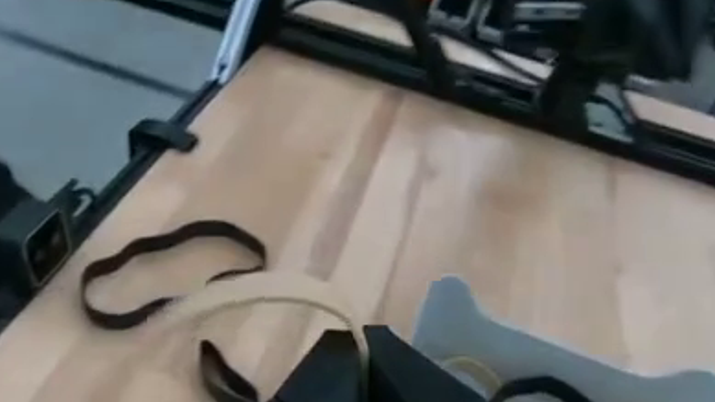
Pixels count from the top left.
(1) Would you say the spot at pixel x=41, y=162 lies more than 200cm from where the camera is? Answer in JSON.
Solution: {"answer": false}
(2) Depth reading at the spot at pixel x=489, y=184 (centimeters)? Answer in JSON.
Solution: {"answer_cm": 60.2}
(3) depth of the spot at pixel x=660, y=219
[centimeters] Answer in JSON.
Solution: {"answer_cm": 62.5}
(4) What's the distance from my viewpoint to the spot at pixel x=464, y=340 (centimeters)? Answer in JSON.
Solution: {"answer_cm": 40.0}
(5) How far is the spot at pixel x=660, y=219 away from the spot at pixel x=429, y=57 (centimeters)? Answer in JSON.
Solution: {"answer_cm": 29.3}
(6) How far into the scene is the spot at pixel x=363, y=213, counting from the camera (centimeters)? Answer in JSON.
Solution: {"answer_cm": 52.5}
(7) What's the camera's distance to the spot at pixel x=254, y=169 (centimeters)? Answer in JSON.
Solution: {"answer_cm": 53.7}
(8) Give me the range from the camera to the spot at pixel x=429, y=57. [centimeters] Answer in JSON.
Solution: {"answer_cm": 69.1}
